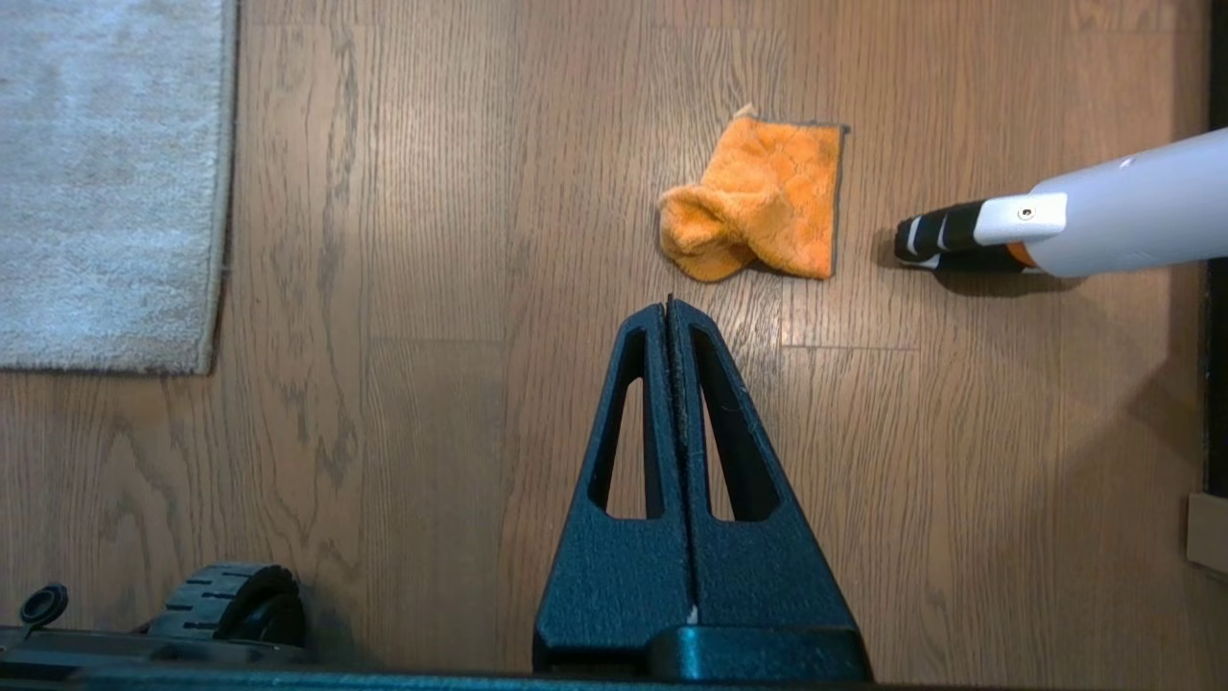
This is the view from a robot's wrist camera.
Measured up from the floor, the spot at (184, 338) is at seventeen millimetres.
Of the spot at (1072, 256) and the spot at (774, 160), the spot at (1072, 256) is higher.
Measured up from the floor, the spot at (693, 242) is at fifty-seven millimetres.
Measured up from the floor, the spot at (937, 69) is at zero millimetres.
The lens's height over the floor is five hundred seventy-two millimetres.
